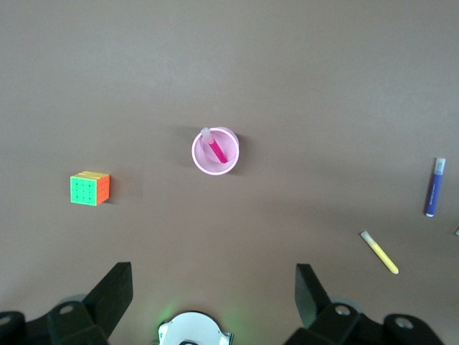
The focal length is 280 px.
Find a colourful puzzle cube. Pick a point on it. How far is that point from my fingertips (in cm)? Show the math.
Where the fingertips would meet: at (213, 280), depth ≈ 16.4 cm
Colourful puzzle cube: at (90, 186), depth ≈ 60.2 cm
Ahead = object depth - fingertip depth = 60.2 - 16.4 = 43.8 cm
Right of the fingertips ≈ -29.8 cm
Down from the fingertips ≈ -3.8 cm
Straight-line distance = √(ahead² + right² + down²) = √(43.8² + (-29.8)² + (-3.8)²) = 53.1 cm
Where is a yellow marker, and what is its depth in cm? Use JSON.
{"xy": [378, 251], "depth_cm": 64.5}
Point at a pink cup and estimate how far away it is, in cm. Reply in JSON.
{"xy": [206, 161], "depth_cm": 58.9}
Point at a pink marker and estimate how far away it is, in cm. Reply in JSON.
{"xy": [206, 133], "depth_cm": 51.0}
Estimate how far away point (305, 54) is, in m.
0.569
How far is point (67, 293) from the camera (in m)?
0.737
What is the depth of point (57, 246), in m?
0.707
